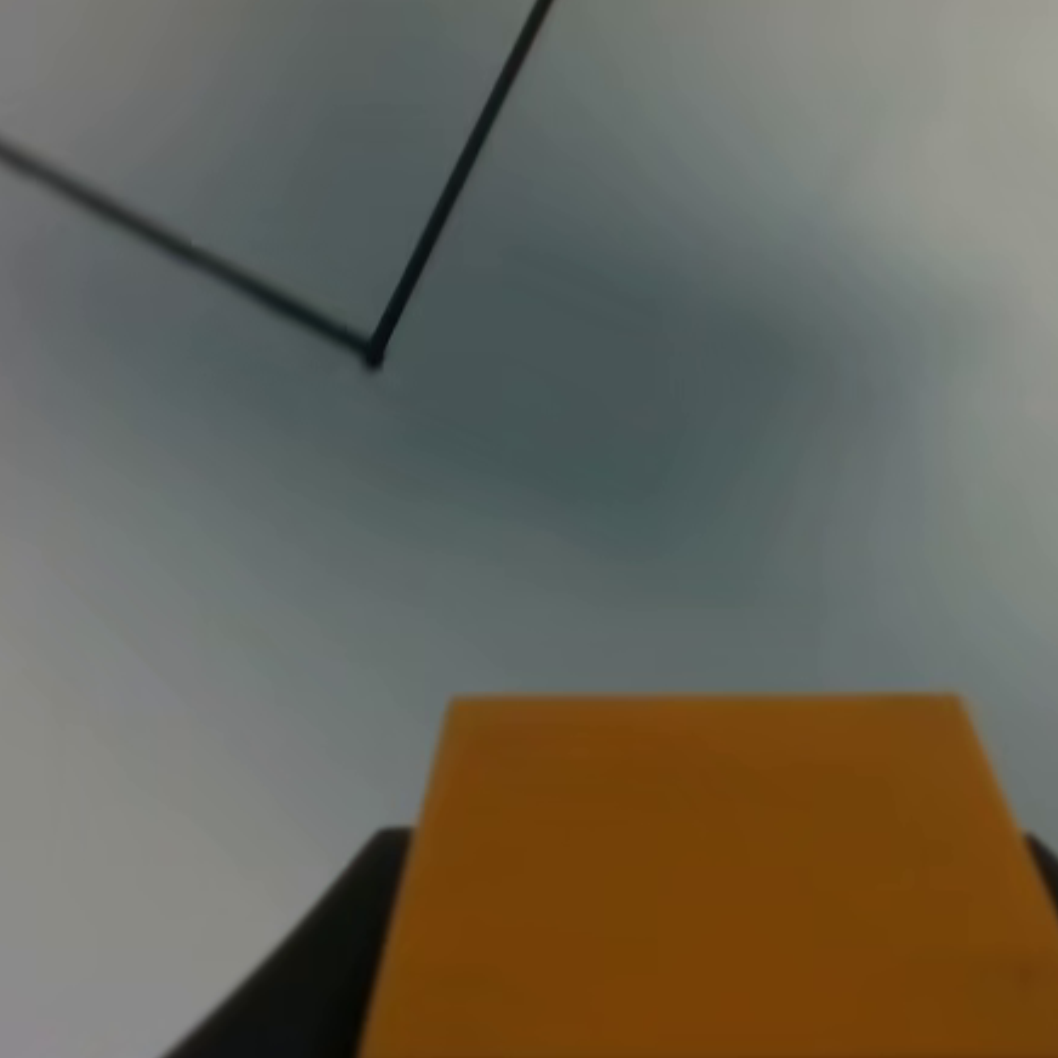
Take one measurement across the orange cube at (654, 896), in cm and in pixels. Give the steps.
Physical span: about 4.3 cm
Edges: (399, 896), (1049, 896)
Apparent span = 1049 - 399 = 650 px
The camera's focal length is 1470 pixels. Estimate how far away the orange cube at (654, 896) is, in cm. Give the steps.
Depth = focal length * physical span / apparent span = 1470 * 4.3 / 650 = 9.7 cm
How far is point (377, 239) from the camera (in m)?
0.214
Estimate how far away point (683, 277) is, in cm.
21.2
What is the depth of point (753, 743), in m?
0.113
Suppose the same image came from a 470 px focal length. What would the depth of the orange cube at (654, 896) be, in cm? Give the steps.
Depth = focal length * physical span / apparent span = 470 * 4.3 / 650 = 3.1 cm
